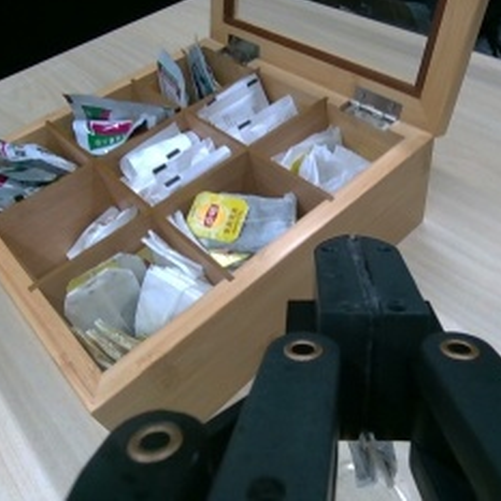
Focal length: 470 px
Prompt: I'd like to know the width of the yellow tag seen at (218,213).
Response: About 30 mm.

Prompt: At what distance from the camera does the yellow tag seen at (218,213) appear?
Response: About 266 mm.

